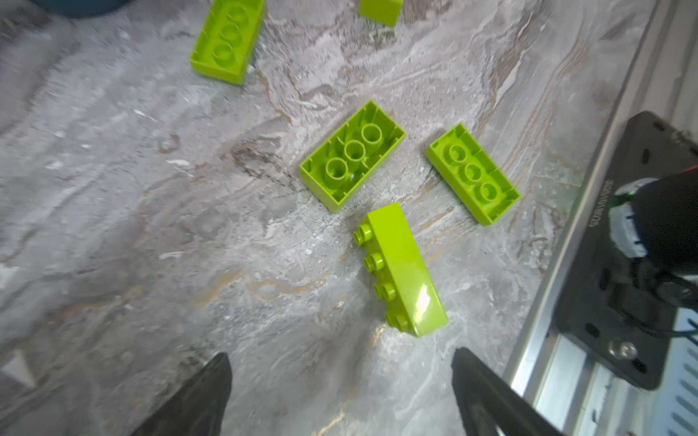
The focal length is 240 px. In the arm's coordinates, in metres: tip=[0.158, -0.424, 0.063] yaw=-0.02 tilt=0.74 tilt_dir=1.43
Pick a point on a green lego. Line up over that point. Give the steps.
Green lego: at (415, 314)
Spot straight below the gripper: (330, 342)
Offset right in the picture: about 0.040 m
Offset up in the picture: about 0.016 m
Picture right, in the arm's axes = (cos(yaw), sin(yaw)) = (cos(-0.02), sin(-0.02)) = (1.000, -0.020)
Picture up, in the arm's axes = (-sin(yaw), cos(yaw)) = (0.020, 1.000)
Move = offset right * picture right + offset up * picture up = 0.040 * (1.000, -0.020) + 0.016 * (0.020, 1.000) = (0.040, 0.015) m
Target = tip + move = (0.158, -0.424) + (0.040, 0.015) = (0.198, -0.409) m
Distance to move = sqrt(0.040^2 + 0.015^2) = 0.043 m
Lined up to begin with (within 0.02 m)? 0.043 >= 0.02, so no
